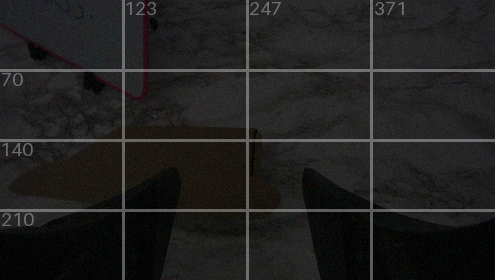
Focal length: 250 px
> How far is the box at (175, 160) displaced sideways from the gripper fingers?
0.065 meters left.
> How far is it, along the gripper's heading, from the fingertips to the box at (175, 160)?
0.060 meters.
